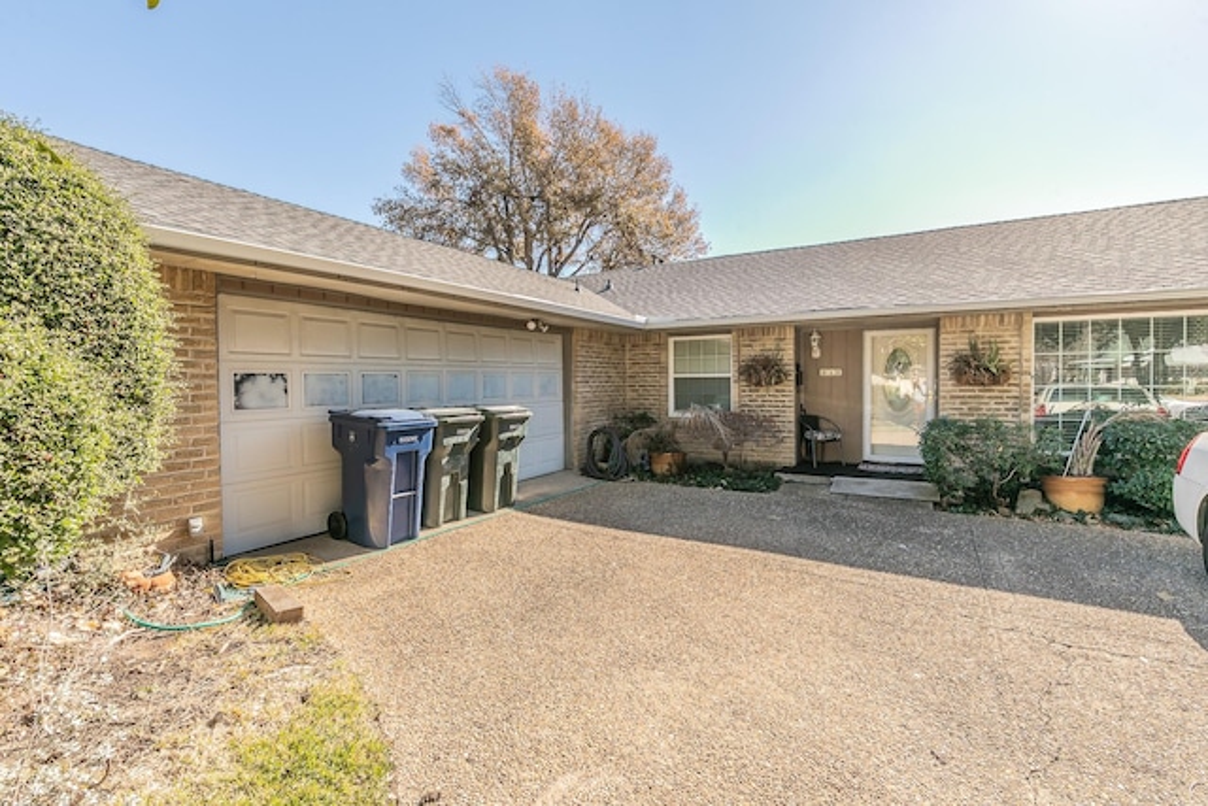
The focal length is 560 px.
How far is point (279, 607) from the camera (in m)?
3.611
